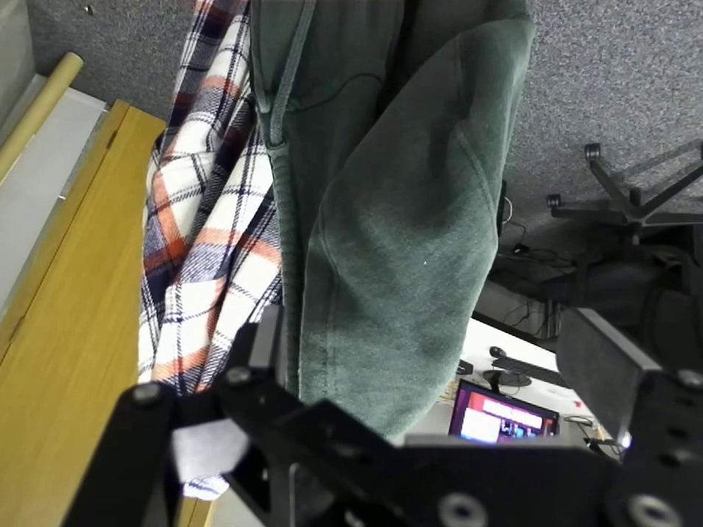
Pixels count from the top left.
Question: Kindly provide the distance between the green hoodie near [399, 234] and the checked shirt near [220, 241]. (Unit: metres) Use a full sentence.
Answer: From the green hoodie near [399, 234] to the checked shirt near [220, 241] it is 0.15 meters.

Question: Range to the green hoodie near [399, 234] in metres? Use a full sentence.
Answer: The z-distance from the camera to the green hoodie near [399, 234] is 0.26 meters.

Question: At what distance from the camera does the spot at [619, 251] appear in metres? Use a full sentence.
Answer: From the lens, the spot at [619, 251] is about 1.97 meters away.

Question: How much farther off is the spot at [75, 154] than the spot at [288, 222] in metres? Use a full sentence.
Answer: The distance from the camera to the spot at [75, 154] exceeds that to the spot at [288, 222] by 1.93 meters.

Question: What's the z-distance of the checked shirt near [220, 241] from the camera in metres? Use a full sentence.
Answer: Along the camera's viewing axis, the checked shirt near [220, 241] is 0.35 meters out.

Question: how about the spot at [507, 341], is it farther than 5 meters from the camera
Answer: no

